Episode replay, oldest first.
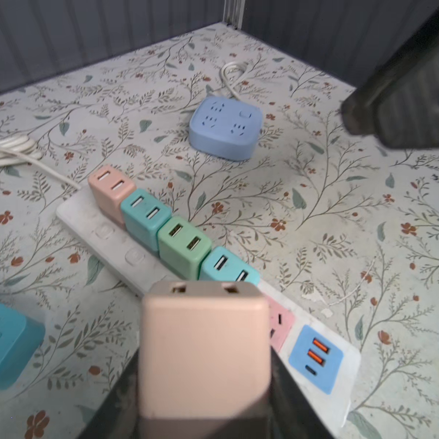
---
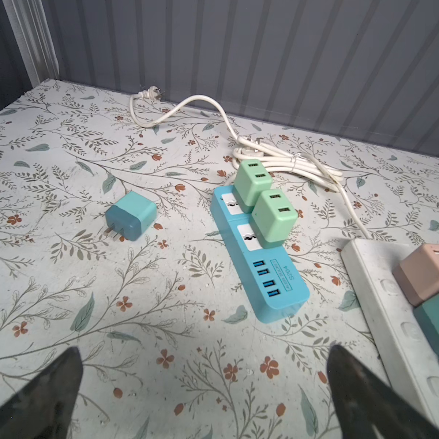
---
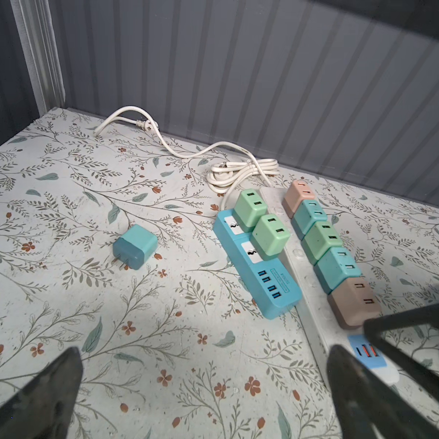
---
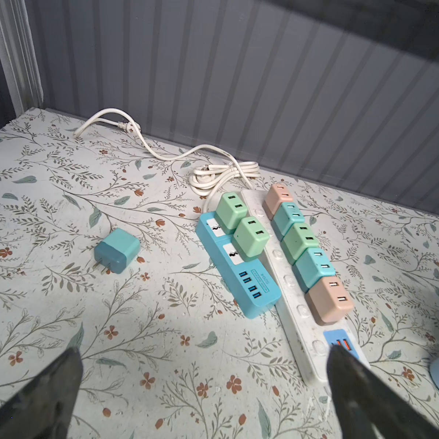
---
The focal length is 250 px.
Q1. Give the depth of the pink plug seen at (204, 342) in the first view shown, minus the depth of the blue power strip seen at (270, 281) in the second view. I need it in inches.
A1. -6.8 inches

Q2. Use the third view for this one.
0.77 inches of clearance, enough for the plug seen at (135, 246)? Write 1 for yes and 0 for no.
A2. 0

